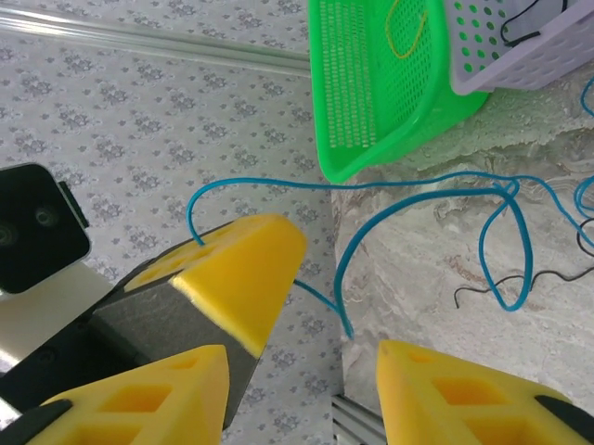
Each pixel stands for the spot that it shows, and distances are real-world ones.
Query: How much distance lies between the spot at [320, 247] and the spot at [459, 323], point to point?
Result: 0.407 meters
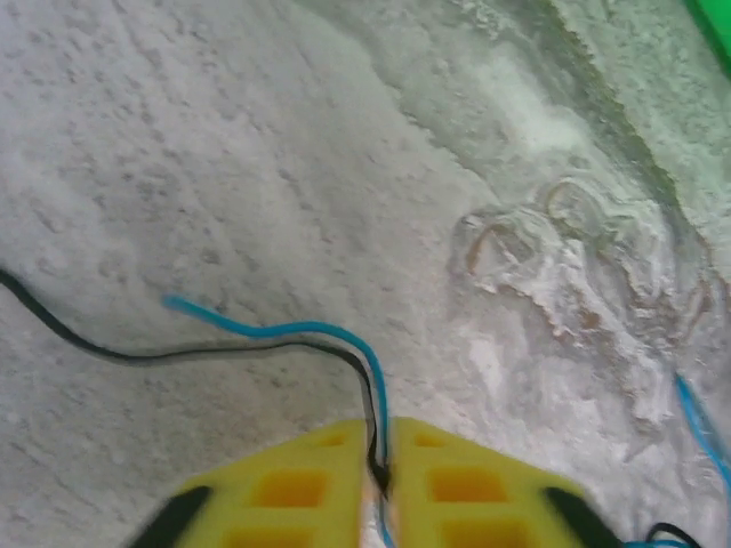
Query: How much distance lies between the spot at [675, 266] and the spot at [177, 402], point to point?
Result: 0.145 meters
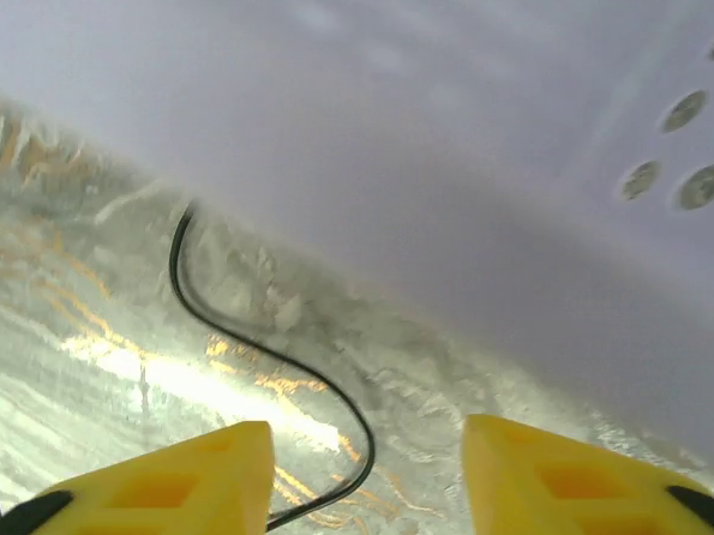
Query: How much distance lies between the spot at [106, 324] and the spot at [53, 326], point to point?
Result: 0.013 meters
